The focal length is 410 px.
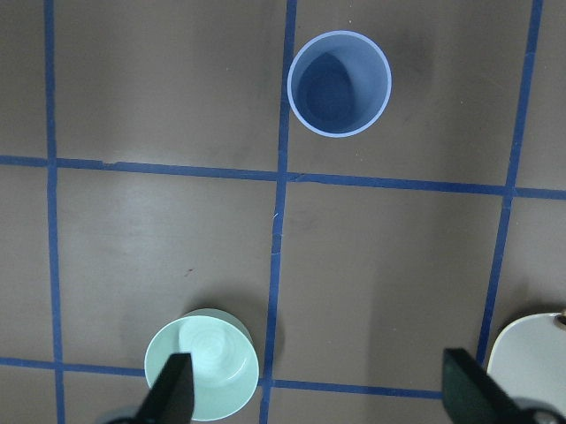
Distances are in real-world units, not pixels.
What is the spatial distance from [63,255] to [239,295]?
20.0 cm

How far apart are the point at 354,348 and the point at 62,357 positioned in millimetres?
339

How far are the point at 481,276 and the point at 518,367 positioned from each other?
115mm

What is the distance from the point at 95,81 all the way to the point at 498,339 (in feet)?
1.658

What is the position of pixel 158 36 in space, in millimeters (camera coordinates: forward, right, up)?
(409, -126, 175)

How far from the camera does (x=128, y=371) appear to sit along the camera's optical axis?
47.9cm

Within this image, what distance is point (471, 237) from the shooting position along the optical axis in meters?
0.436

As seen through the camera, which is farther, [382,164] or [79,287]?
[79,287]

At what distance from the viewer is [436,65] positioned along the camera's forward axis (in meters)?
0.406

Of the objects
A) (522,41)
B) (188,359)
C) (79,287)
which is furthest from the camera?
(79,287)

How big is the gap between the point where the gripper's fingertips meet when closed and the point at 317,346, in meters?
0.321

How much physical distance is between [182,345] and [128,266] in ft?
0.358

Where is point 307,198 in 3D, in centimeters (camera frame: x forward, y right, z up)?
(43.4, 2.4, 1.5)

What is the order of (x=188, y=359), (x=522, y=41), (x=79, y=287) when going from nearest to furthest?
(x=188, y=359), (x=522, y=41), (x=79, y=287)

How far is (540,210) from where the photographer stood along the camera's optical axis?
1.404ft

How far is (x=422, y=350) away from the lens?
1.515 ft

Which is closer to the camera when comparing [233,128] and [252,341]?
[233,128]

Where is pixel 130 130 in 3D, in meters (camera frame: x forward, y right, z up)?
(0.427, -0.160, 0.085)

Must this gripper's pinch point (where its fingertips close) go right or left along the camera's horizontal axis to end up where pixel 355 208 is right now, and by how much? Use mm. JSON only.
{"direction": "right", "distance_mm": 63}

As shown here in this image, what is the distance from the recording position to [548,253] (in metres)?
0.436

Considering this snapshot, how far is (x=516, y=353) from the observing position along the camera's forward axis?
0.452 m

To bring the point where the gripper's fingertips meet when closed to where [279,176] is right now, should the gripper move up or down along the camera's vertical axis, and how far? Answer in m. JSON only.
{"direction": "up", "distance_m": 0.095}

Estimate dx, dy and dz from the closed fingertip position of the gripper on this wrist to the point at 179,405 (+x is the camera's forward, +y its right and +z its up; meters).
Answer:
(-0.033, -0.045, -0.002)

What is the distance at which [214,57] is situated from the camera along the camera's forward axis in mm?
411

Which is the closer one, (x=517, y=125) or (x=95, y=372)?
(x=517, y=125)

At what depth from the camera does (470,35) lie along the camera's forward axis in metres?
0.399

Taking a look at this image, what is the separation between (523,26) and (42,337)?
2.009 feet
